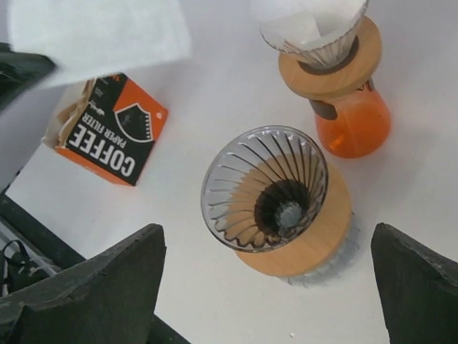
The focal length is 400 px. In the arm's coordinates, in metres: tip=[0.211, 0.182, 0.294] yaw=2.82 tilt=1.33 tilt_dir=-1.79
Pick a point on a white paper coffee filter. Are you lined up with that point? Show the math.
White paper coffee filter: at (95, 9)
Going straight down, the gripper lands at: (381, 314)
Error right in the picture ≈ -0.113 m
Error up in the picture ≈ 0.153 m
Picture right, in the arm's axes = (cos(yaw), sin(yaw)) = (cos(2.82), sin(2.82)) = (-0.949, 0.316)
Picture up, in the arm's axes = (-sin(yaw), cos(yaw)) = (-0.316, -0.949)
Move = error right × picture right + error up × picture up = -0.113 × (-0.949, 0.316) + 0.153 × (-0.316, -0.949) = (0.059, -0.181) m
Target = tip + move = (0.211, 0.182) + (0.059, -0.181) = (0.270, 0.001) m
Length of the move = √(0.059² + (-0.181)²) = 0.190 m
Lined up (within 0.02 m)? 0.190 ≥ 0.02, so no
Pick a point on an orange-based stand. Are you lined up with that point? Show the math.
Orange-based stand: at (350, 109)
Going straight down, the gripper lands at: (381, 314)
Error right in the picture ≈ 0.001 m
Error up in the picture ≈ 0.194 m
Picture right, in the arm's axes = (cos(yaw), sin(yaw)) = (cos(2.82), sin(2.82)) = (-0.949, 0.316)
Picture up, in the arm's axes = (-sin(yaw), cos(yaw)) = (-0.316, -0.949)
Move = error right × picture right + error up × picture up = 0.001 × (-0.949, 0.316) + 0.194 × (-0.316, -0.949) = (-0.062, -0.184) m
Target = tip + move = (0.211, 0.182) + (-0.062, -0.184) = (0.149, -0.002) m
Length of the move = √((-0.062)² + (-0.184)²) = 0.194 m
Lined up (within 0.02 m)? 0.194 ≥ 0.02, so no
